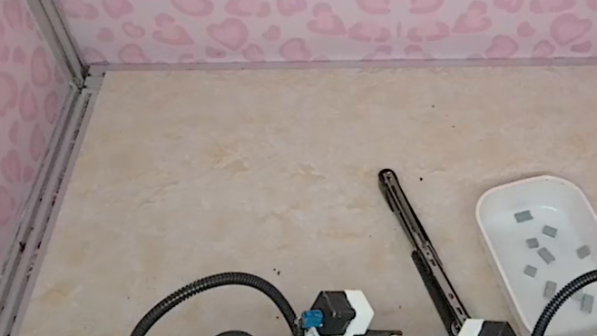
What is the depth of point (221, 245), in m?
1.009
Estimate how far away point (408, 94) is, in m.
1.190
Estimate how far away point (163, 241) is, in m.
1.014
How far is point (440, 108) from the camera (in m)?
1.172
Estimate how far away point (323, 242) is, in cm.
101.0
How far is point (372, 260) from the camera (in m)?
0.987
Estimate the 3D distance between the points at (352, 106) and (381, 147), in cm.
10.3
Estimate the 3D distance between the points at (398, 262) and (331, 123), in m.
0.288
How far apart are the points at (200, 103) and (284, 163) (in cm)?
20.9
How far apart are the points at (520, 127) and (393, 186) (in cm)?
26.0
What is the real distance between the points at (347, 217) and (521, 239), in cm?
26.0
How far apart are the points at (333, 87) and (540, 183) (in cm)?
40.7
